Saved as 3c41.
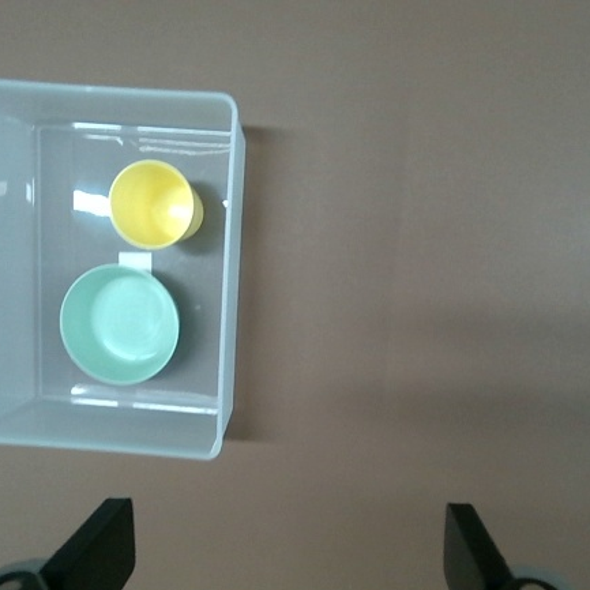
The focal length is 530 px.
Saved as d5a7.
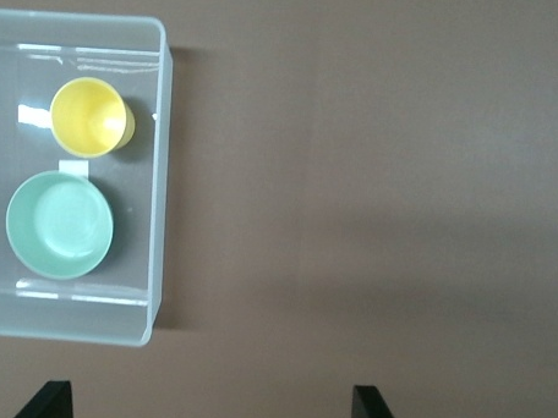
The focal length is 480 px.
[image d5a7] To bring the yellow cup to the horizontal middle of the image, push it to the right.
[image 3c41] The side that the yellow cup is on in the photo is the left.
